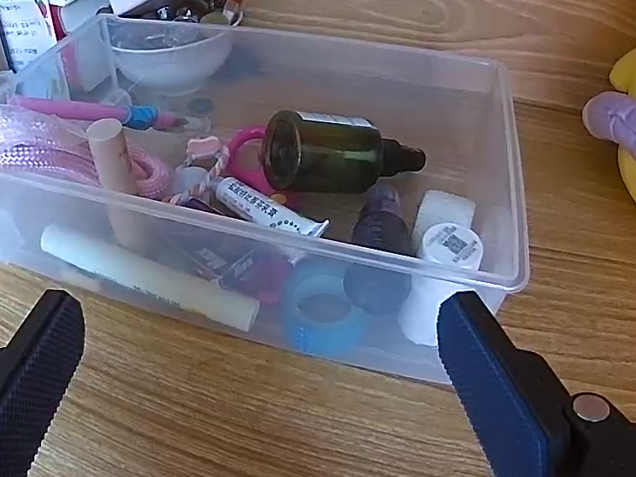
I'd like to know the width of the dark green bottle at pixel (312, 153).
Around 3.9 centimetres
In the actual world, the dark green bottle at pixel (312, 153) is how far from the white roll at pixel (440, 207)?
Around 6.5 centimetres
